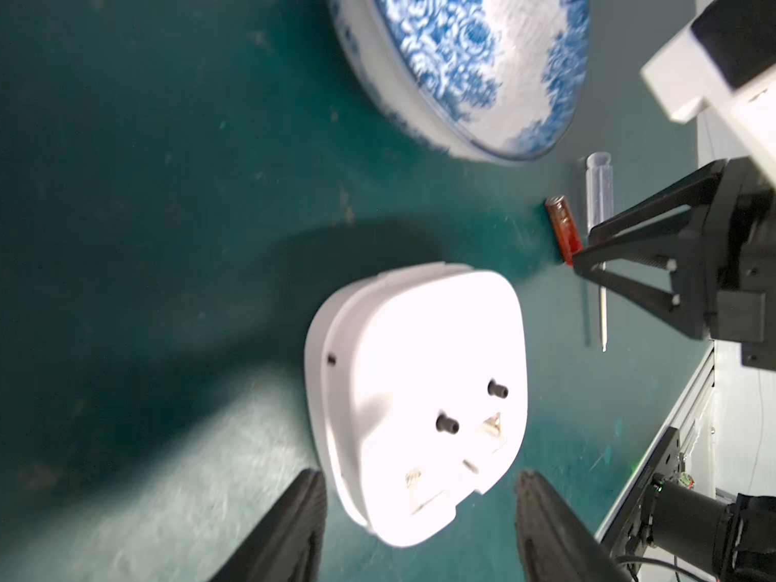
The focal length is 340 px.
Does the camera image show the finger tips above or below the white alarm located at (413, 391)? below
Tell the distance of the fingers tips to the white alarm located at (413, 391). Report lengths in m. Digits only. 0.031
